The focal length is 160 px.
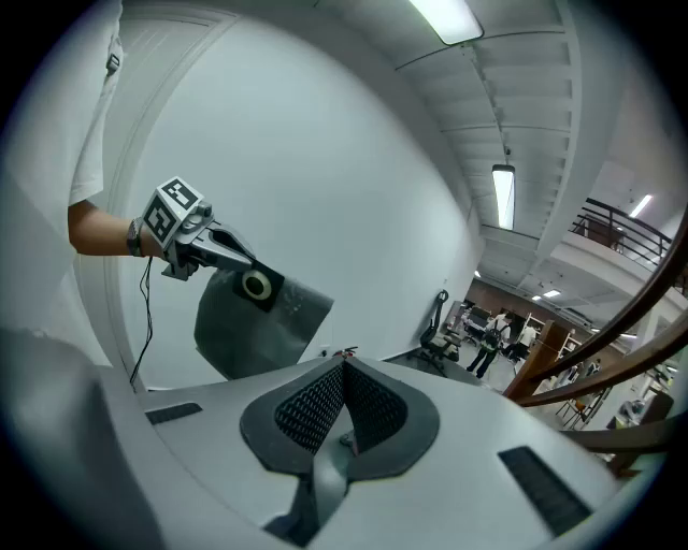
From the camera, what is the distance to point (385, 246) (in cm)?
113.9

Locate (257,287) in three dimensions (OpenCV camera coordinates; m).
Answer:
(-0.148, 0.020, 0.250)

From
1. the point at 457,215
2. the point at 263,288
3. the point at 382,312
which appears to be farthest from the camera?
the point at 457,215

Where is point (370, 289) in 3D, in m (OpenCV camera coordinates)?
(0.180, 0.108, 1.209)

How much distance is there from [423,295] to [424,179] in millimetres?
1231

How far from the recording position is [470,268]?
265.5 centimetres

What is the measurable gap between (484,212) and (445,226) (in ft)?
3.96

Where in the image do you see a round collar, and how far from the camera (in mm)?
[257, 285], 249 mm

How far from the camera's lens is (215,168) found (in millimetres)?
465

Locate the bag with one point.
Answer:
(253, 328)

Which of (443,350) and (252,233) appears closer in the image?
(252,233)

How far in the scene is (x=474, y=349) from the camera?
12.461ft

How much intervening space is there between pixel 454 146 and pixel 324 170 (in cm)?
145.9

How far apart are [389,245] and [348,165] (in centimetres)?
61.4

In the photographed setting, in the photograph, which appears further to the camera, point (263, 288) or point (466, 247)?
point (466, 247)

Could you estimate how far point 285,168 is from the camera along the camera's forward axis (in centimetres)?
62.0

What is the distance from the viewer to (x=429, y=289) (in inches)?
71.79

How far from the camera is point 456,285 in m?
2.43

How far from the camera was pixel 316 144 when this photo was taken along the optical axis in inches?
25.43
